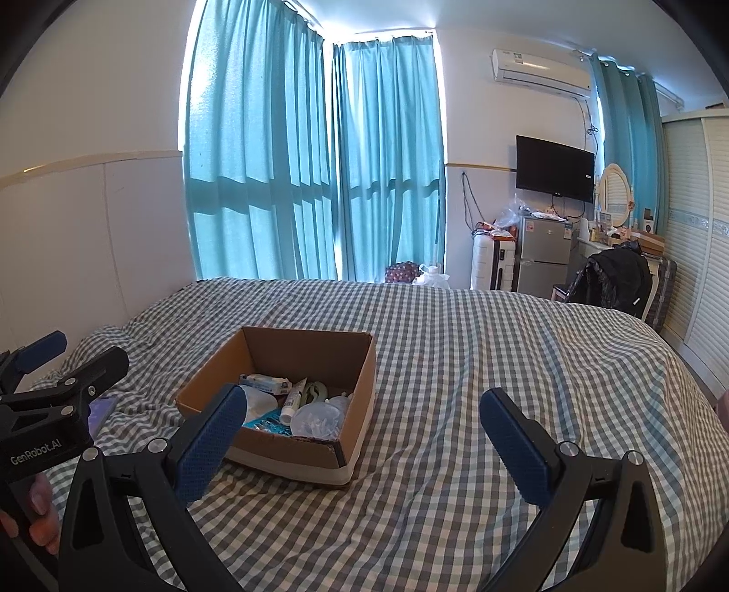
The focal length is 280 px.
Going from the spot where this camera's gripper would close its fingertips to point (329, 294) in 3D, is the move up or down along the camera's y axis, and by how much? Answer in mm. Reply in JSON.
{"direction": "up", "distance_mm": 65}

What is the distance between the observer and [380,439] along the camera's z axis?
34.5 centimetres

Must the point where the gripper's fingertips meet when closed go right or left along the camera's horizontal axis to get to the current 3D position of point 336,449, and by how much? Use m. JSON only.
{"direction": "left", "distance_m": 0.027}

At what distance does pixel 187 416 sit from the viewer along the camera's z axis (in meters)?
0.271

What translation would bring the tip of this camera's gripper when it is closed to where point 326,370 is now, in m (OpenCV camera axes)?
(-0.060, 0.063, 0.296)

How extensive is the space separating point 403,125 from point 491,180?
33.94 inches

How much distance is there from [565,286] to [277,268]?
1760 mm

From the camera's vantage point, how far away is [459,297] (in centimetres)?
64.0

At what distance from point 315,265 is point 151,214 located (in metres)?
1.391

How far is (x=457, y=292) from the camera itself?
66.1 cm

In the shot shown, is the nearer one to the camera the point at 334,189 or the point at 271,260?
the point at 271,260

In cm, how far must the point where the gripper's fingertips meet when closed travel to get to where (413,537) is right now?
19.8

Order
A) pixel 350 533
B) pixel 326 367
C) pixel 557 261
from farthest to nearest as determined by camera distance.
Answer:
pixel 557 261
pixel 326 367
pixel 350 533

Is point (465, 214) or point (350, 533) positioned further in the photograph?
point (465, 214)

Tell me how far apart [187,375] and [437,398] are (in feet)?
1.433

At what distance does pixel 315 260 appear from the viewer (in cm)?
202.3

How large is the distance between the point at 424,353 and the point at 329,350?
0.607 ft

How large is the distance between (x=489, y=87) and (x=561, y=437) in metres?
2.437

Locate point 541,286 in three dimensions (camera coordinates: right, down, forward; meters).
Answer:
(1.258, -0.137, 1.712)

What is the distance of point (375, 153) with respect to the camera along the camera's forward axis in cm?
213.0

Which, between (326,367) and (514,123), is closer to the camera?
(326,367)

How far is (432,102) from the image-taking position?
184.3cm

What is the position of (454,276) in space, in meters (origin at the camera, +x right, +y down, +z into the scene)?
(0.757, -0.249, 2.266)

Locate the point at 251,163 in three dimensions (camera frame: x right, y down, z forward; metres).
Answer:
(-0.570, -0.718, 1.200)

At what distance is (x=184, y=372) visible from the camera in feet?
1.437

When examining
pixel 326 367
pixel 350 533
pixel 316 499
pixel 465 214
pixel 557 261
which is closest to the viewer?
pixel 350 533

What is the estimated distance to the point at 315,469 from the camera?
0.256 metres
